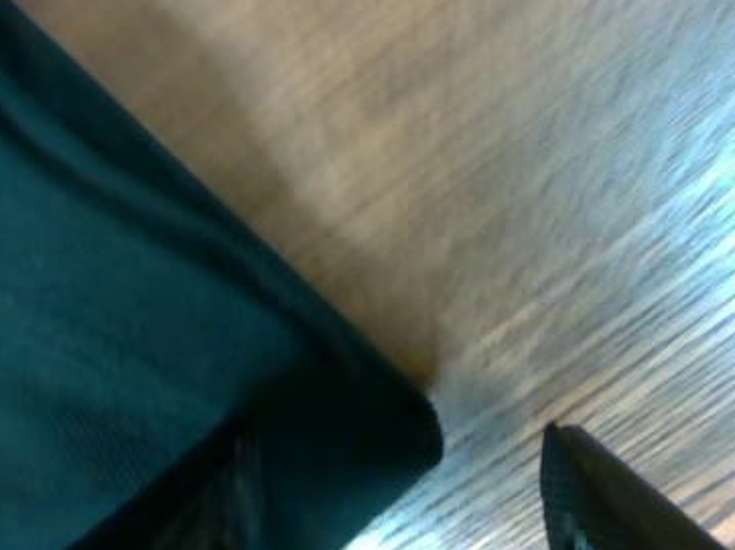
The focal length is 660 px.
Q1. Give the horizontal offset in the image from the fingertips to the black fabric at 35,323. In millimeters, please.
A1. 52 mm to the left, approximately.

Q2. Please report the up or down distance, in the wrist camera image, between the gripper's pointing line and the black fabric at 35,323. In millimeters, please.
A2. Shift 18 mm up to line up.

